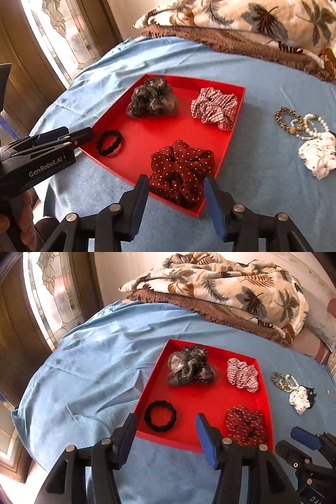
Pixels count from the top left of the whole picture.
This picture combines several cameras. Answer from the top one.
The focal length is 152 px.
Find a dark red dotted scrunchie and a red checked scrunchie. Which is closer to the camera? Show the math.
Dark red dotted scrunchie: at (181, 172), depth ~ 16.7 cm
Red checked scrunchie: at (214, 109), depth ~ 23.2 cm
Comparison: 16.7 < 23.2
Answer: dark red dotted scrunchie
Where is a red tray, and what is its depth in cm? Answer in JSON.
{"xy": [153, 131], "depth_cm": 26.6}
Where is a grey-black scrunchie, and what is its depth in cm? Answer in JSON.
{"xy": [152, 100], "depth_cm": 25.8}
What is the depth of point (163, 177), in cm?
18.0
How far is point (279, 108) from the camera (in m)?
0.237
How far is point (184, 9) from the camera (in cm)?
45.2
